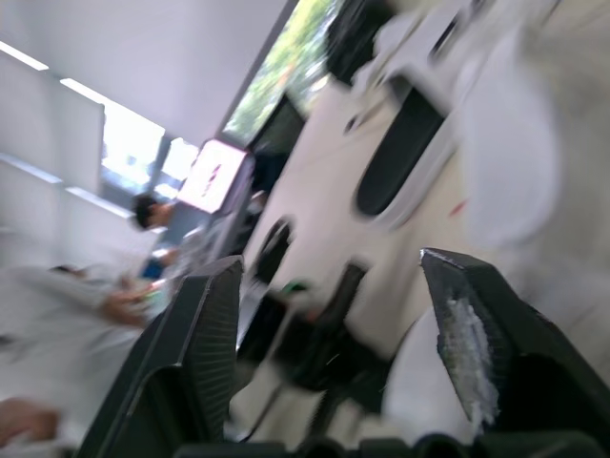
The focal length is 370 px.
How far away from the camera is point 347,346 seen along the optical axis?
9.22 inches

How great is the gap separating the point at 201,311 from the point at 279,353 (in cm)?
15.8

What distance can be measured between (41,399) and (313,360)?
3.348 feet

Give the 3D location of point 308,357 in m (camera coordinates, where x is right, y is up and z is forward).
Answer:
(0.001, -0.071, 0.213)

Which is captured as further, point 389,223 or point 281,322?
point 389,223

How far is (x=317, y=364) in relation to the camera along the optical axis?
213mm

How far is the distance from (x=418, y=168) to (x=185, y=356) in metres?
0.296

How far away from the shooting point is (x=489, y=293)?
0.070 m

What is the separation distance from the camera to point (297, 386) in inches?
8.48

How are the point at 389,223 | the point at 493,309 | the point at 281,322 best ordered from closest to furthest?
the point at 493,309
the point at 281,322
the point at 389,223

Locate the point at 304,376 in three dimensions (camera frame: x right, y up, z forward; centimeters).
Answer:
(-0.1, -8.2, 21.3)

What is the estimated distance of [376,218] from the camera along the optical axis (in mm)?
362

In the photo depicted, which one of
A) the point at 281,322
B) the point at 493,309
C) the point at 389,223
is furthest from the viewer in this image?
the point at 389,223

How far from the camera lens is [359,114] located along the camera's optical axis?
24.99 inches

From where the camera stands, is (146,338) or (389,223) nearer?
(146,338)

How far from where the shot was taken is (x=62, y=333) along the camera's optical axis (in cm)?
102.9

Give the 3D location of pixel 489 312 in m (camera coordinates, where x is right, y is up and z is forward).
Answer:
(0.033, -0.014, 0.066)

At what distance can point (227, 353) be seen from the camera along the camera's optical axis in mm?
81

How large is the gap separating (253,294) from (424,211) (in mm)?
159

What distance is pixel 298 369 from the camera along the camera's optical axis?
21.3cm

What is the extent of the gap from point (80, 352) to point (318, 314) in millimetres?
1053
